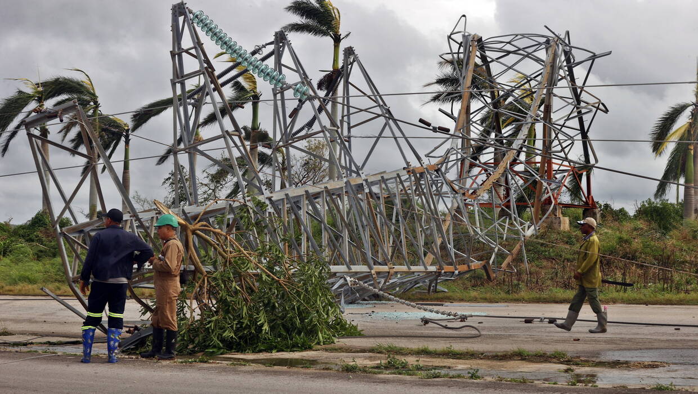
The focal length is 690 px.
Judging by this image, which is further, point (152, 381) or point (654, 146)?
point (654, 146)

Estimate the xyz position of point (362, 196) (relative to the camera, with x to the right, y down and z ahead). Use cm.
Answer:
(31, -2, 1638)

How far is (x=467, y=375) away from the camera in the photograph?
734cm

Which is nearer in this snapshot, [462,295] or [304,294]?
[304,294]

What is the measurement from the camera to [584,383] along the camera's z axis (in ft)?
22.1

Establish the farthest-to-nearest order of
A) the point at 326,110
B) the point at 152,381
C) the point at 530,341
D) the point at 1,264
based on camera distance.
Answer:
the point at 1,264 > the point at 326,110 > the point at 530,341 > the point at 152,381

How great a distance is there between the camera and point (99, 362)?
28.9ft

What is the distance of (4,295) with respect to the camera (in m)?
26.1

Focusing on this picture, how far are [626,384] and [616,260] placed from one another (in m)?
21.6

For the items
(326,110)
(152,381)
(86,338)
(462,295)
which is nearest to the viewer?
(152,381)

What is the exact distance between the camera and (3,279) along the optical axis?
31.6 meters

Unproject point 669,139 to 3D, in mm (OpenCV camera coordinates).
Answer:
(16686, -3008, 36125)

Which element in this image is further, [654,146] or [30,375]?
[654,146]

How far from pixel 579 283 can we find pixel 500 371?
4745mm

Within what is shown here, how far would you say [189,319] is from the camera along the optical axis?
9859 millimetres

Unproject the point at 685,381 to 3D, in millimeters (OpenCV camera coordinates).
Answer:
(3294, 1805, 6785)

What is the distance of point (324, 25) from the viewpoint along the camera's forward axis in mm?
31562

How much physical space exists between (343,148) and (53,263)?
2547cm

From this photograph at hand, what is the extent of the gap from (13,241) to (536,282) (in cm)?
2922

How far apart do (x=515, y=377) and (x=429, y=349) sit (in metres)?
2.35

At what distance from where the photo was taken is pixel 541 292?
23.5 m

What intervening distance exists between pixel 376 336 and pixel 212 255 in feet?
9.73

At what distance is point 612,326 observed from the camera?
12789 millimetres
